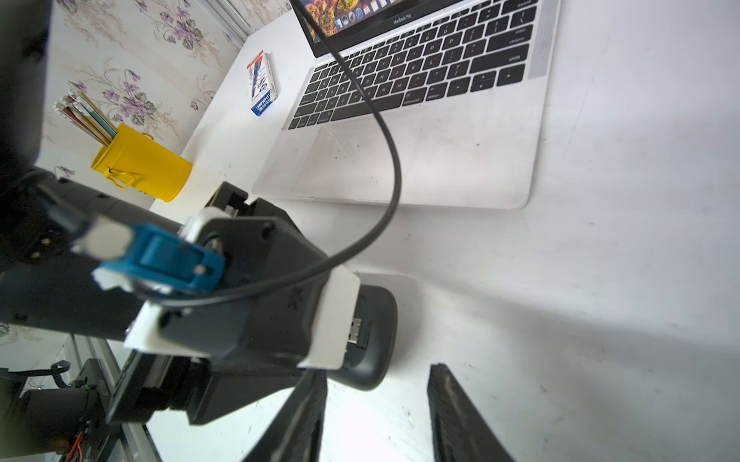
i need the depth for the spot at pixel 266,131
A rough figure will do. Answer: 0.40 meters.
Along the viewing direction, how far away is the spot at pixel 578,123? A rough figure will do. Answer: 0.16 meters.
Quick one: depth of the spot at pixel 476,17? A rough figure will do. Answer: 0.23 meters.
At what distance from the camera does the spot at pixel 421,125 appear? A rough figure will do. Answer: 0.22 meters.
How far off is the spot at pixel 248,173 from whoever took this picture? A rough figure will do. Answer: 0.37 meters.
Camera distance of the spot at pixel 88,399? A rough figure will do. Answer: 0.33 meters.
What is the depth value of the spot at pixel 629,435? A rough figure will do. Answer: 0.10 meters.
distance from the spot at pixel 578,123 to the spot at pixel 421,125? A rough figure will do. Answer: 0.11 meters.
